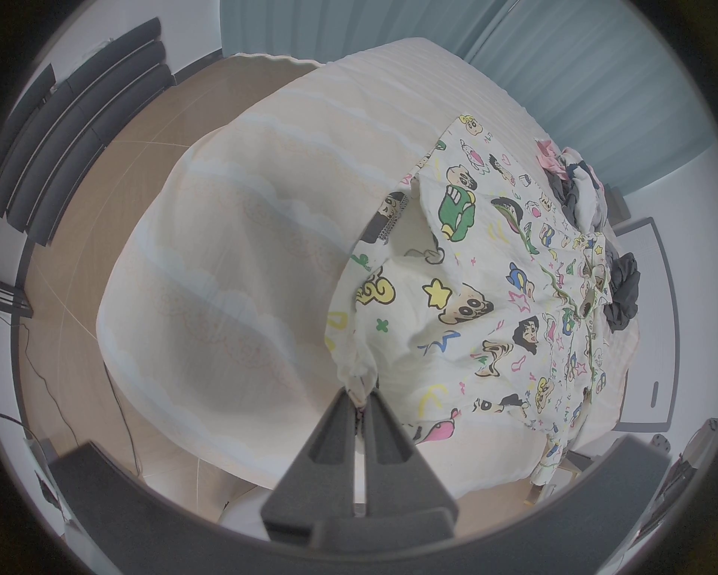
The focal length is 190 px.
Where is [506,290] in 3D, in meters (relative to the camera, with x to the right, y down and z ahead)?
(0.129, 0.003, 0.143)

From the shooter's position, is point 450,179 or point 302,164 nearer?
point 302,164

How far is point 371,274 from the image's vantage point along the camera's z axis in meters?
0.12

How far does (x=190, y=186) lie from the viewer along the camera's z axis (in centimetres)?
11.0

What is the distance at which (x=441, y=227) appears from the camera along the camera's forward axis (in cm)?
12.0

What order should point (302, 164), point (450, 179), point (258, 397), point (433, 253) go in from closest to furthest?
point (258, 397) → point (433, 253) → point (302, 164) → point (450, 179)

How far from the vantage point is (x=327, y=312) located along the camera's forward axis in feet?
0.38

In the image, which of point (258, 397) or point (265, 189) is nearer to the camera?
point (258, 397)

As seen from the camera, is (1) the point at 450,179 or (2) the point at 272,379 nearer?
(2) the point at 272,379

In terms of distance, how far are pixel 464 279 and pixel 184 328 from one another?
197 mm

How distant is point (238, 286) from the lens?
10.6 cm

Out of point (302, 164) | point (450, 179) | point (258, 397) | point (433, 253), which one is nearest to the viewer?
point (258, 397)

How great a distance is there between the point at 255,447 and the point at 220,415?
0.096ft

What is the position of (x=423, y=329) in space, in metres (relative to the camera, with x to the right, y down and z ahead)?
(0.039, 0.026, 0.111)

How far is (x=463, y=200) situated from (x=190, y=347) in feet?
0.67

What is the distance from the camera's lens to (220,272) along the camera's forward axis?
0.10 m

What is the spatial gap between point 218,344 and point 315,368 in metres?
0.06

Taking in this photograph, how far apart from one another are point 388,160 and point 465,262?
0.12 metres

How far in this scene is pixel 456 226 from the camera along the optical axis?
127 millimetres

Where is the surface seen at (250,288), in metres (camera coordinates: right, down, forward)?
(-0.065, 0.001, 0.108)

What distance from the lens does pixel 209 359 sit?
9.3 cm

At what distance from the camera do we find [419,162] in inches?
7.15

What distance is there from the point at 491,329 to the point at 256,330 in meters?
0.15
